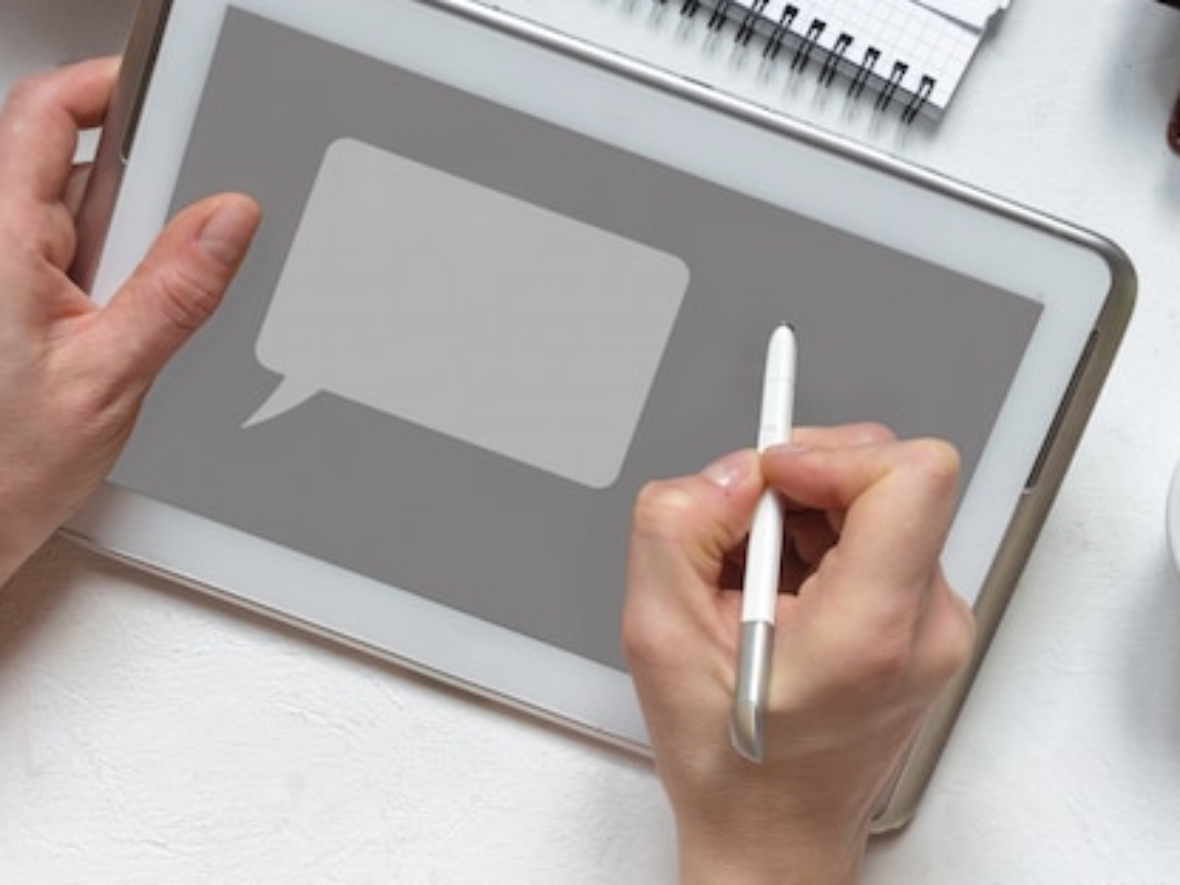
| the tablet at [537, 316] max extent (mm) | 273 |
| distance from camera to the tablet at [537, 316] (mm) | 639 |
